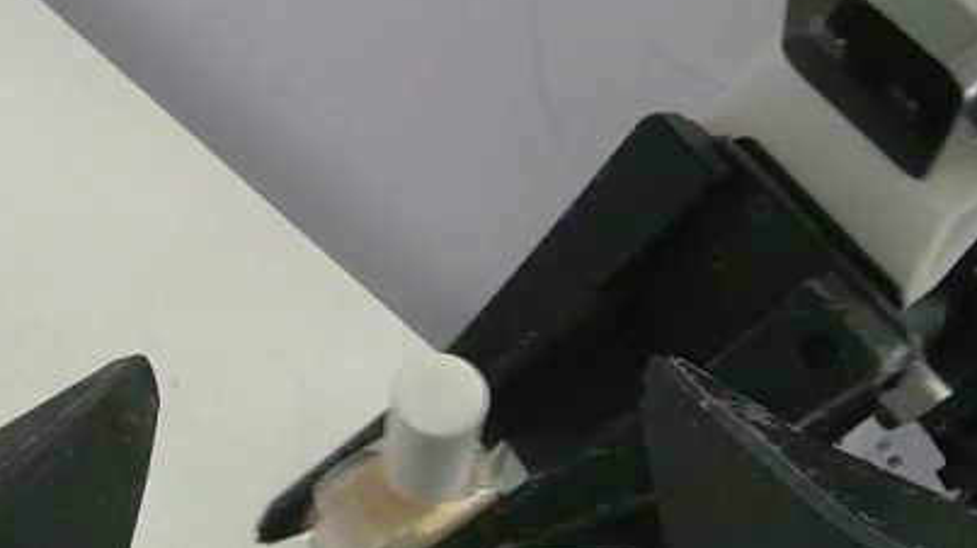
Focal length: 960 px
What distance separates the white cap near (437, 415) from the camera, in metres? 0.156 m
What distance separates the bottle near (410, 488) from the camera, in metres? 0.172 m
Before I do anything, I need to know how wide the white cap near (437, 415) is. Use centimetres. 1.6 cm
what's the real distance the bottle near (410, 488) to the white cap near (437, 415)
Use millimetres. 23 mm
